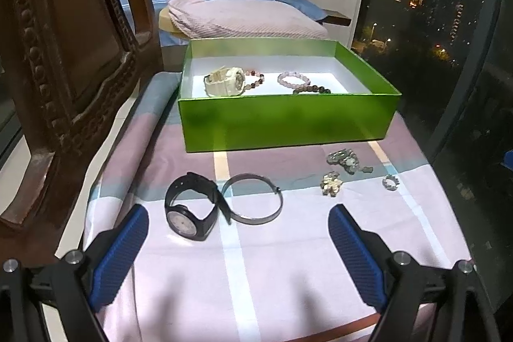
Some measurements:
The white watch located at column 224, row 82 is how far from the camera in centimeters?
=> ~36.1 cm
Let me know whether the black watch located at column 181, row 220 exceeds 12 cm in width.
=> No
